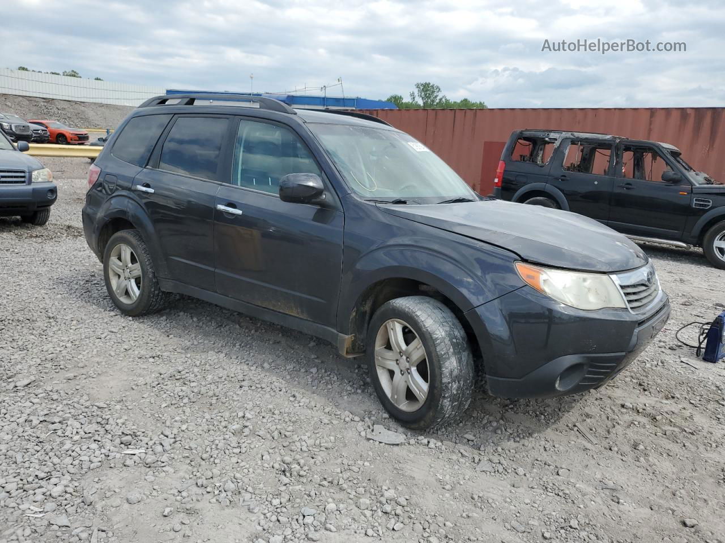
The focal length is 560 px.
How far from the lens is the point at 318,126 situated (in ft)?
12.6

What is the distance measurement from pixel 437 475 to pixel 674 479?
1.20 m

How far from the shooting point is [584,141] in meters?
9.52

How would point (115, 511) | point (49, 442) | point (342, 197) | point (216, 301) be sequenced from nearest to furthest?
point (115, 511), point (49, 442), point (342, 197), point (216, 301)

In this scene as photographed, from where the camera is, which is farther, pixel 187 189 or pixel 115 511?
pixel 187 189

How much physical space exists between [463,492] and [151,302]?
122 inches

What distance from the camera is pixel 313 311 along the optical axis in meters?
3.57

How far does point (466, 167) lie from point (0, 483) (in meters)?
13.6

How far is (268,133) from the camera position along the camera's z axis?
3.92 meters

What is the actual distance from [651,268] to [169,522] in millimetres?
3010

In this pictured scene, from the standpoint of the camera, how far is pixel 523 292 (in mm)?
2768

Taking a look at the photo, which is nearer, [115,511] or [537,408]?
[115,511]

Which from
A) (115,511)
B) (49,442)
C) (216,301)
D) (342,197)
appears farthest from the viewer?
(216,301)

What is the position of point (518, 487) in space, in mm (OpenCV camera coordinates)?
(763, 1059, 2752)

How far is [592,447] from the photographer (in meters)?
3.12

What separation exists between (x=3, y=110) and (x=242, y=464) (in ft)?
156

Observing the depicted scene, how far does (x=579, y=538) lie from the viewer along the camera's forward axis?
2402mm

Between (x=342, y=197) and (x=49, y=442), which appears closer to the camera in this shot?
(x=49, y=442)

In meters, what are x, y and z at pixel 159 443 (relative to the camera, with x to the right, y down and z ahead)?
(-1.07, 0.91, 2.96)

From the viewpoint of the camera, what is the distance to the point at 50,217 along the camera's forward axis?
1012cm

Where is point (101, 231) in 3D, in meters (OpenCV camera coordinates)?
(-2.33, -0.36, 5.02)

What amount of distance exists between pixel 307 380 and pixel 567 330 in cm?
178

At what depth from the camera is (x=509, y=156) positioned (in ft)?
33.1
